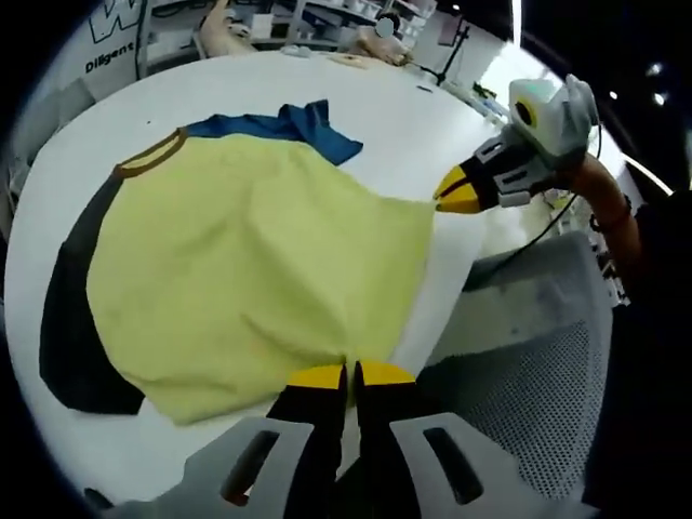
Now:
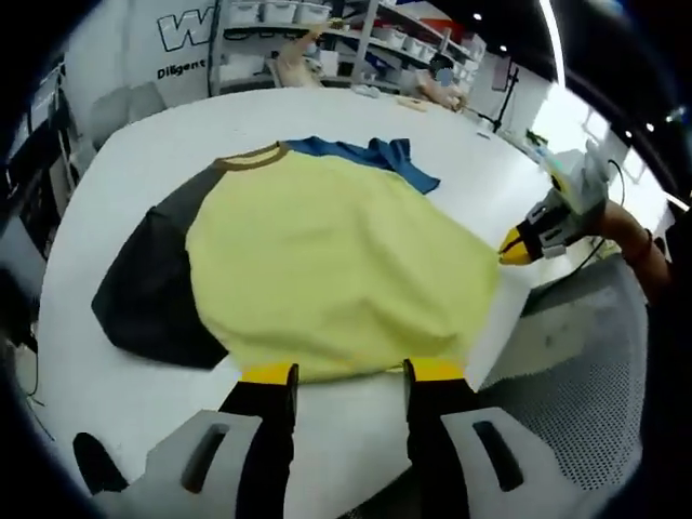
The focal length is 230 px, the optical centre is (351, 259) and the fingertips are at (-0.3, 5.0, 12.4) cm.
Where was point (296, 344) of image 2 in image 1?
[194, 380]
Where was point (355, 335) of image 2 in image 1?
[242, 361]
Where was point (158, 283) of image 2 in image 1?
[76, 338]
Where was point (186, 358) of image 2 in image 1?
[116, 407]
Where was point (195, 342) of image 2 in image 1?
[118, 391]
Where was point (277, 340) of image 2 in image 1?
[177, 379]
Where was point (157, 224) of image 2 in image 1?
[69, 262]
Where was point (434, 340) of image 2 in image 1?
[323, 351]
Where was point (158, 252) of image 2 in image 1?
[70, 298]
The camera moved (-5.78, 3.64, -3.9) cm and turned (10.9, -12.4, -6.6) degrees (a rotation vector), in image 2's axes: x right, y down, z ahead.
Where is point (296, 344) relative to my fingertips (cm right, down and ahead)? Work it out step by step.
Match in image 1: (194, 380)
Lens distortion: too large to triangulate
Estimated depth ≈ 16.8 cm
Right of the camera ≈ -4.3 cm
Down from the camera ≈ 6.6 cm
Offset = (right, down, depth) − fingertips = (-4.3, 6.6, 16.8) − (-0.3, 5.0, 12.4) = (-4.0, 1.6, 4.4) cm
If I closed now, would that point be between the fingertips? no
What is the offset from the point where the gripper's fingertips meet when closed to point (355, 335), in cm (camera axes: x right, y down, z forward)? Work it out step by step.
Match in image 1: (242, 361)
Lens distortion: too large to triangulate
Estimated depth ≈ 18.4 cm
Right of the camera ≈ 0.3 cm
Down from the camera ≈ 6.3 cm
Offset = (right, down, depth) − fingertips = (0.3, 6.3, 18.4) − (-0.3, 5.0, 12.4) = (0.6, 1.3, 6.0) cm
If I closed now, would that point be between the fingertips? no
